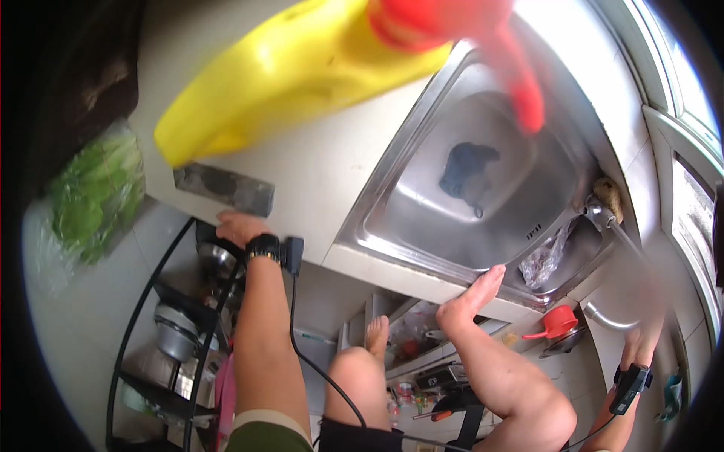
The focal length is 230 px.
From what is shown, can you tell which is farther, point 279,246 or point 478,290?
point 478,290

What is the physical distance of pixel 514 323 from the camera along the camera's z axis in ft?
2.23

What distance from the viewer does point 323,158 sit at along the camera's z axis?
307 mm

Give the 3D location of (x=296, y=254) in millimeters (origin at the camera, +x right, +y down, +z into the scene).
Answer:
(-140, 33, 388)

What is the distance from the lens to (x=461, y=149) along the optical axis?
19.74 inches

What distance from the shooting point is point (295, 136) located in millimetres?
275

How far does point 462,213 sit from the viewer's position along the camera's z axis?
0.62m

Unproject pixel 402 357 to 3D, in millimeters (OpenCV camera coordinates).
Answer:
(185, 895, 1527)

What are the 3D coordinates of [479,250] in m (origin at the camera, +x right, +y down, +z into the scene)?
(0.243, 0.036, 0.515)

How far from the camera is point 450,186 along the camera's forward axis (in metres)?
0.55

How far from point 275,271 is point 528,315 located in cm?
76.7

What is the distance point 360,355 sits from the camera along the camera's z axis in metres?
0.38

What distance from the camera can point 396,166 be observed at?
33.1 centimetres

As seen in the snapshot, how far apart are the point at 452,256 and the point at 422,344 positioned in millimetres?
1157

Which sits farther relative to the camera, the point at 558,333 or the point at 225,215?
the point at 558,333

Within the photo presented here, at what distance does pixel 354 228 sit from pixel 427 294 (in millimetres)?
250

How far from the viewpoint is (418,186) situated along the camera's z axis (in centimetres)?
57.6

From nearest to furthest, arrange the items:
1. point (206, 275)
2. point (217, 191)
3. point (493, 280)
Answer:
1. point (217, 191)
2. point (493, 280)
3. point (206, 275)

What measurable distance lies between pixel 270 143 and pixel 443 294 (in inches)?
18.74

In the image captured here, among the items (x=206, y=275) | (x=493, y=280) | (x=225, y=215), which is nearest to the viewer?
(x=225, y=215)

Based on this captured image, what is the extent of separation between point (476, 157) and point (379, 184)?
30.7cm

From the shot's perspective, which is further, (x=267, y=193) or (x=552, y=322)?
(x=552, y=322)

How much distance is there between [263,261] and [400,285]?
0.30 metres
